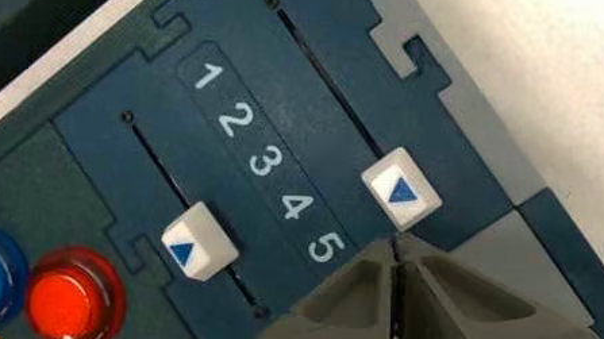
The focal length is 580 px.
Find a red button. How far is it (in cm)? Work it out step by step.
Position in the image: (74, 303)
Endpoints: (29, 298), (124, 298)
Apparent size = 124 − 29 = 95 px
Actual size ≈ 2.8 cm
Depth = focal length × actual size / apparent size = 580 × 2.8 / 95 = 17.1 cm
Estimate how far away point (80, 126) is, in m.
0.174
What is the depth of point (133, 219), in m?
0.173
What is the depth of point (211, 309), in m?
0.171
